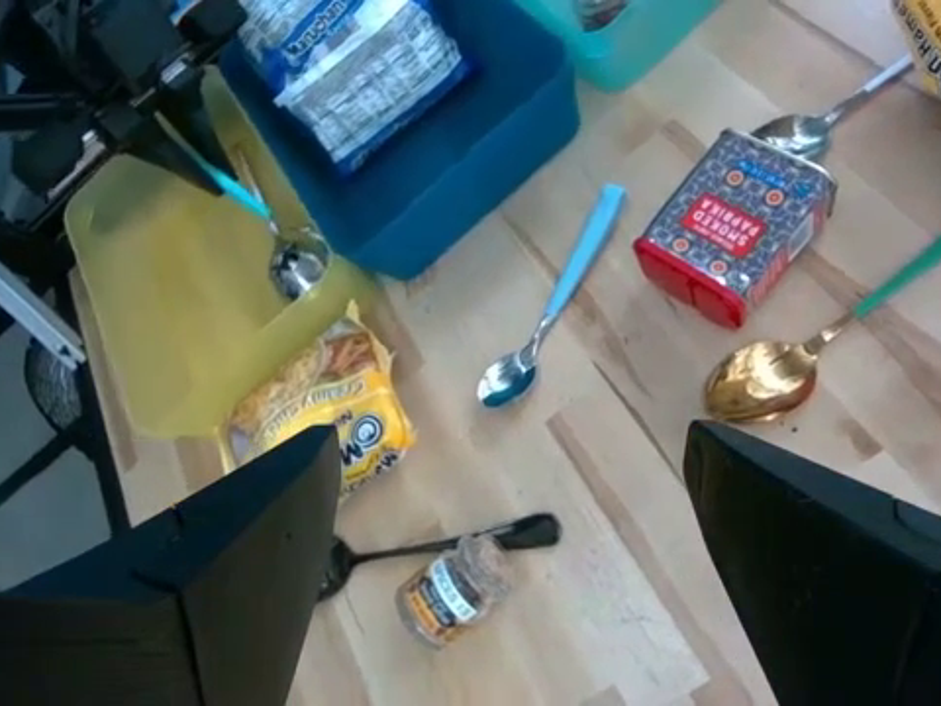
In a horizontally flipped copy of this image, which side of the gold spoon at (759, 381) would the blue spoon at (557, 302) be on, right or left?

Right

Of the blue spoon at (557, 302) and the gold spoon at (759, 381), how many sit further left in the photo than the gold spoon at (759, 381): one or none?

One

